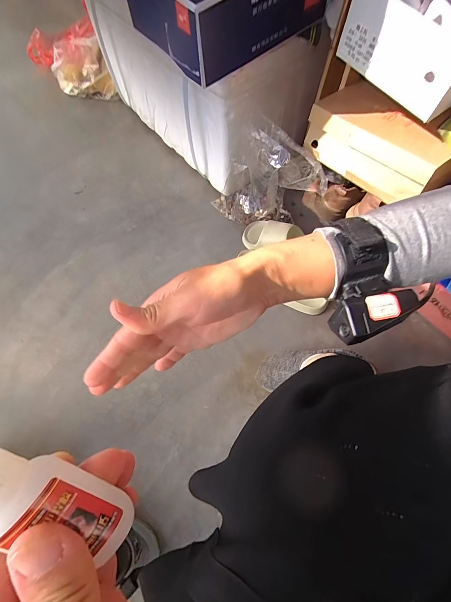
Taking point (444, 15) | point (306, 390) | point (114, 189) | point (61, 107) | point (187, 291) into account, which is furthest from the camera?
point (61, 107)

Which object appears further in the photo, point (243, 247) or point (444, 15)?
point (243, 247)

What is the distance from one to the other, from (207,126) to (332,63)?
278 millimetres

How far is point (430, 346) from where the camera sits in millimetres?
728

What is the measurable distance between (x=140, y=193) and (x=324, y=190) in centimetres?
51.0

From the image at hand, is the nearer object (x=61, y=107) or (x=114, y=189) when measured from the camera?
(x=114, y=189)

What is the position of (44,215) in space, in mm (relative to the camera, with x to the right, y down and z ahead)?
(-488, -231, 833)

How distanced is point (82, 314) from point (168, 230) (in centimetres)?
30.6

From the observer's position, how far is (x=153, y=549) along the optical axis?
1.725 feet

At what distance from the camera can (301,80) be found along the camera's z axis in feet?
2.224

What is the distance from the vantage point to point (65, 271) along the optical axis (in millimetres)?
782

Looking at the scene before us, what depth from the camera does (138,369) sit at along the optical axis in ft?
0.883

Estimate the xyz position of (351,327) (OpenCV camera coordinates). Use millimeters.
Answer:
(97, 21, 229)

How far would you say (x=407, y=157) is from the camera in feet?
1.617

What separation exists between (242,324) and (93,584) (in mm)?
177

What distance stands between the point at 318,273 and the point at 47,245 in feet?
2.598

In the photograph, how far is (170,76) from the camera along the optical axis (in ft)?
2.279

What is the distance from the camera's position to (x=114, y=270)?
30.80 inches

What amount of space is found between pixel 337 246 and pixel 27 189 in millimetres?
922

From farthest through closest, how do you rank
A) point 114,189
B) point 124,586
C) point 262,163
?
point 114,189 > point 262,163 > point 124,586

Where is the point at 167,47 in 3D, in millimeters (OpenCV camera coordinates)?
(-101, -444, 540)

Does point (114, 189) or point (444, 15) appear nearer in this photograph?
point (444, 15)

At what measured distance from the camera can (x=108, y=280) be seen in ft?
2.536
